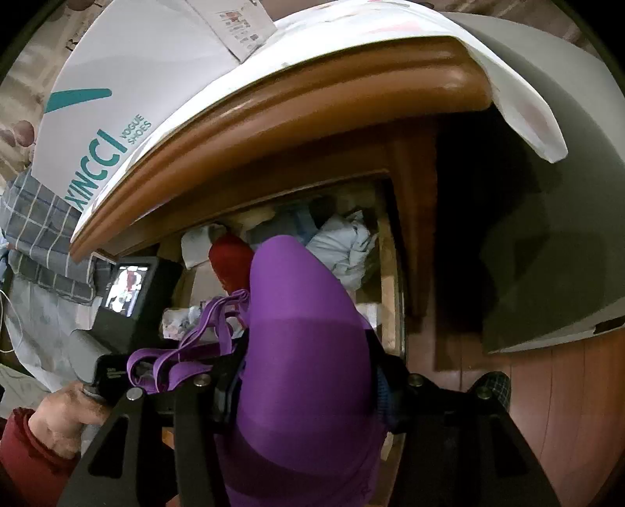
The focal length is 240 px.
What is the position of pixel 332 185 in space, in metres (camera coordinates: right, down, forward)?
(0.016, -0.054, 0.149)

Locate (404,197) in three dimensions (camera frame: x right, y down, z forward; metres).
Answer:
(0.063, -0.048, 0.145)

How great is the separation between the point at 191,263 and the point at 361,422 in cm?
38.2

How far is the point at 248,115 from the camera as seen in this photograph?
0.244 ft

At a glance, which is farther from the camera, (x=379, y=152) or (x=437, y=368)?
(x=437, y=368)

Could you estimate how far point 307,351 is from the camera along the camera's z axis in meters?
0.08

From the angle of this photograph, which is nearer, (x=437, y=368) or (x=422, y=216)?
(x=422, y=216)

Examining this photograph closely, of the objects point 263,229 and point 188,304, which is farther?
point 188,304

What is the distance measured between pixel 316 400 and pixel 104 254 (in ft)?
1.27

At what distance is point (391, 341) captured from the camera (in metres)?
0.16

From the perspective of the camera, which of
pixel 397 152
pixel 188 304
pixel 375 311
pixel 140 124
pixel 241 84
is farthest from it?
pixel 188 304

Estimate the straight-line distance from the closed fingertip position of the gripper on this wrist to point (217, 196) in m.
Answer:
0.12

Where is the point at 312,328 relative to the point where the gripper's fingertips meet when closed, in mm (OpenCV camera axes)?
(0, -15, -46)

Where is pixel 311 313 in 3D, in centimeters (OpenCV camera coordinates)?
(0.1, 1.6, 8.6)

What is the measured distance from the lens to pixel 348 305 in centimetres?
9.8

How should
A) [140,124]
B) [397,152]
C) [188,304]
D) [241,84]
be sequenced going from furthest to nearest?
[188,304] > [140,124] > [397,152] > [241,84]

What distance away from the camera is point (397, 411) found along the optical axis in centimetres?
6.4

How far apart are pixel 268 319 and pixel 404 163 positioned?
108mm

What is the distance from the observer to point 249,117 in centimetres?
7.5

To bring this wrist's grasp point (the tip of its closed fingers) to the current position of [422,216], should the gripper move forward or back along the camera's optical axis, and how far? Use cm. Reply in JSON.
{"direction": "forward", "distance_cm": 3.1}

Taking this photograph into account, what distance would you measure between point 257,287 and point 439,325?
0.43 metres

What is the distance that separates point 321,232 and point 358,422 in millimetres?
204

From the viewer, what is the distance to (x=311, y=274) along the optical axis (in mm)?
98

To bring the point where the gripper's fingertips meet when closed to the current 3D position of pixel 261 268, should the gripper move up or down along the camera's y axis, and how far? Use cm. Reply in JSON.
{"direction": "up", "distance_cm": 3.7}

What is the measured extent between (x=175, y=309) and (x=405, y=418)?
0.40 metres

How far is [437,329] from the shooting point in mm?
418

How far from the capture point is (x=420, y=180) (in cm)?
12.7
